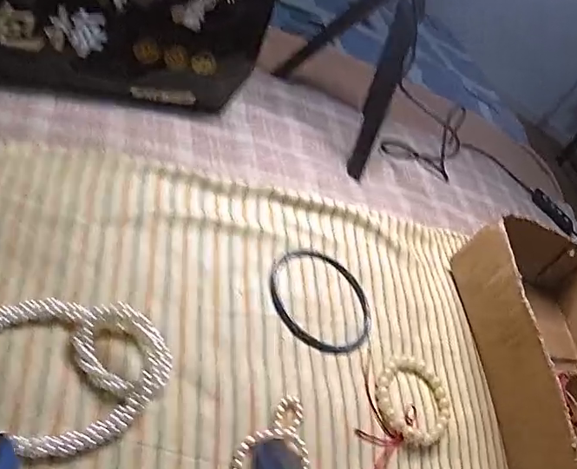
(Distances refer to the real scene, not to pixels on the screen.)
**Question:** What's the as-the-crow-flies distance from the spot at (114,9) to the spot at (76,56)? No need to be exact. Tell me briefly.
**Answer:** ~0.04 metres

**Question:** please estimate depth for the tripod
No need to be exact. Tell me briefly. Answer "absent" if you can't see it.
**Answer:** Around 0.42 metres.

